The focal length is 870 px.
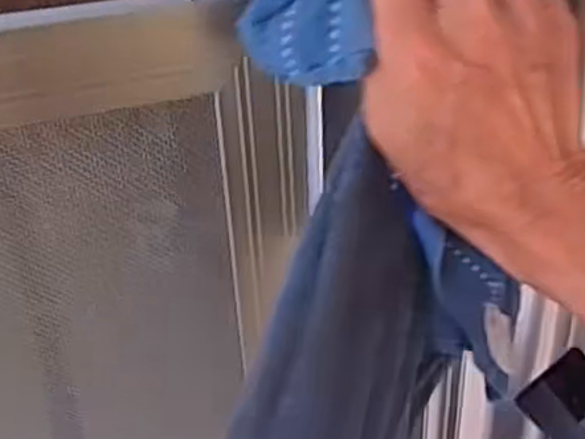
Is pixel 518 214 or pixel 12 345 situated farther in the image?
pixel 12 345

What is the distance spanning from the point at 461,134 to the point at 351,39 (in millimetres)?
63

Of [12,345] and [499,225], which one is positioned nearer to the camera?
[499,225]

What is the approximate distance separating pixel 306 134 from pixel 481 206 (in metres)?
0.137

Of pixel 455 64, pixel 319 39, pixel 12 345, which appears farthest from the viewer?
pixel 12 345

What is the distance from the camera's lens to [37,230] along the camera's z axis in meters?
0.884

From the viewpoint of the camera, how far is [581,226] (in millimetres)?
324

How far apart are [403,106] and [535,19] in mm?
58

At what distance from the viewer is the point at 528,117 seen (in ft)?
1.078

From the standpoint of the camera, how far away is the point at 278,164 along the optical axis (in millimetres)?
454

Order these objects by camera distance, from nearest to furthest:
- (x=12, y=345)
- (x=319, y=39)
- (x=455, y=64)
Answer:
1. (x=455, y=64)
2. (x=319, y=39)
3. (x=12, y=345)

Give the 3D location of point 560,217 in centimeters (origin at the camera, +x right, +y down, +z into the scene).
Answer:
(10.2, -0.1, 32.7)

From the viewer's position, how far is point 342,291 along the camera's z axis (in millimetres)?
329

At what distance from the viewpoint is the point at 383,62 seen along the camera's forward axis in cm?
33.6

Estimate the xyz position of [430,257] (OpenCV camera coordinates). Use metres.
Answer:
(0.058, 0.016, 0.360)

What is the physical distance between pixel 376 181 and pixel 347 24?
0.063 metres

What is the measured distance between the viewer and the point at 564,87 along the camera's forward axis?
0.337 meters

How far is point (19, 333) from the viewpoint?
0.973m

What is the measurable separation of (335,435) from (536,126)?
13.9 cm

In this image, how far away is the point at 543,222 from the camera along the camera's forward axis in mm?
328

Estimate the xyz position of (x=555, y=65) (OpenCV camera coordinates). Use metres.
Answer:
(0.100, -0.058, 0.333)

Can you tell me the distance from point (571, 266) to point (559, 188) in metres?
0.031
